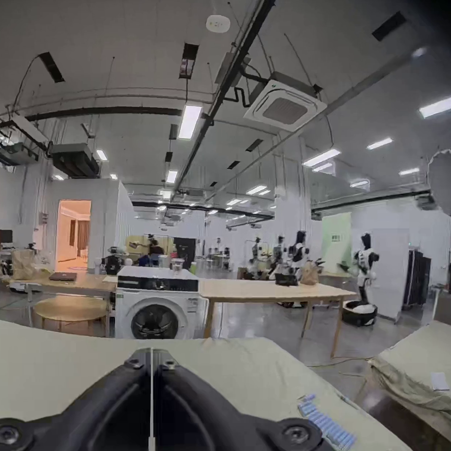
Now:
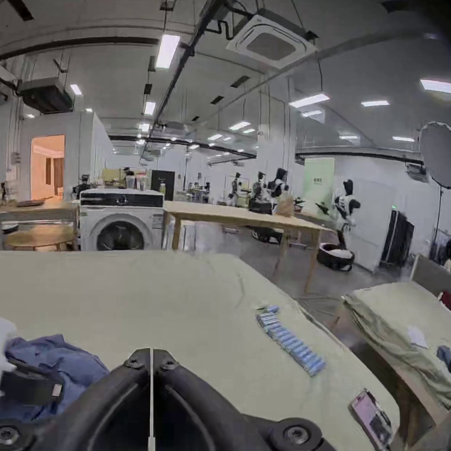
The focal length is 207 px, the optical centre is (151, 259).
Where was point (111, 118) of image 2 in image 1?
[134, 184]
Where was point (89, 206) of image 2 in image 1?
[125, 288]
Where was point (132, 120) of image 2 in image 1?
[154, 186]
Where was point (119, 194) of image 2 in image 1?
[156, 279]
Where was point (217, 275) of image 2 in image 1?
[257, 366]
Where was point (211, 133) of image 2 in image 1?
[229, 198]
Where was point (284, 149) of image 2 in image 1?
[300, 208]
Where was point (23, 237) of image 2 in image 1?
[54, 308]
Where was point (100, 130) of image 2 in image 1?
[123, 196]
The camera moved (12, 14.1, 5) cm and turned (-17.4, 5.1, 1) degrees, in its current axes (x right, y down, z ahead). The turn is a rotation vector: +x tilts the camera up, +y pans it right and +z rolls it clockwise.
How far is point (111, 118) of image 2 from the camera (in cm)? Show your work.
Match in image 1: (134, 184)
Lens distortion: too large to triangulate
Depth by eye ≈ 691.1 cm
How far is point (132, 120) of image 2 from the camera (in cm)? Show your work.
Match in image 1: (154, 186)
Lens distortion: too large to triangulate
Depth by eye ≈ 697.6 cm
